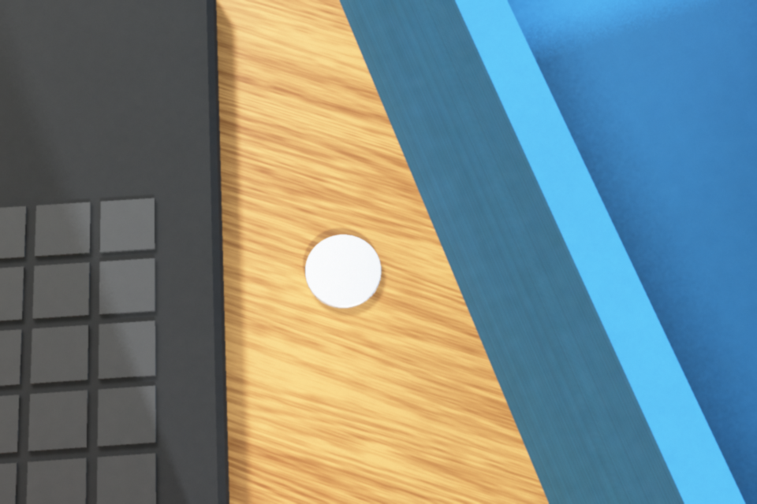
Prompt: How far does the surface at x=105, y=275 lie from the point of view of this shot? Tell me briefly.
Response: The camera is 32.2 cm from the surface at x=105, y=275.

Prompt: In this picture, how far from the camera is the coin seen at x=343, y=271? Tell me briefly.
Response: Around 33.5 cm.

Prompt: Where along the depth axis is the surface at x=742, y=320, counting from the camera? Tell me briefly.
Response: The surface at x=742, y=320 sits about 33.0 cm away.

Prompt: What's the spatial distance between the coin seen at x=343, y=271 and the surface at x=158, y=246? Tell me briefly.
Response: Best guess: 5.5 cm.

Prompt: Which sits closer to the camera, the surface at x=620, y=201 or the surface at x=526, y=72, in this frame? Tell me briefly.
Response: Pretty sure it's the surface at x=526, y=72.

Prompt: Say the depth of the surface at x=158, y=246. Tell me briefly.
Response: I'd say 32.7 cm.

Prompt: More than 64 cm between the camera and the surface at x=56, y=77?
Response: no

